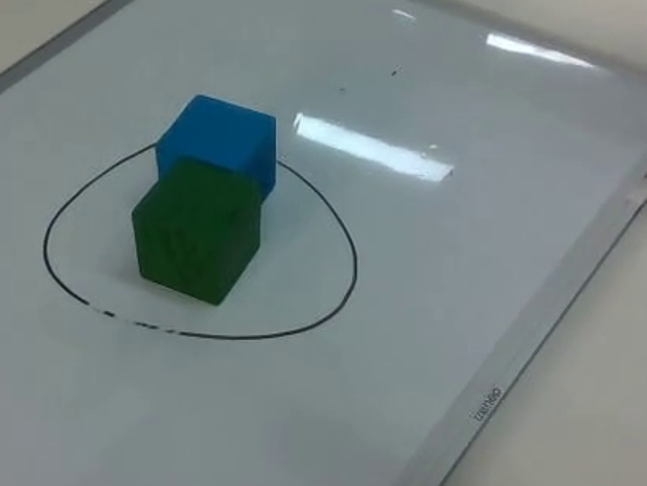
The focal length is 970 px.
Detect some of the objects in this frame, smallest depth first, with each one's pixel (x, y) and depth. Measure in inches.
1. green cube: [197, 229], 18.7 in
2. blue cube: [222, 134], 20.4 in

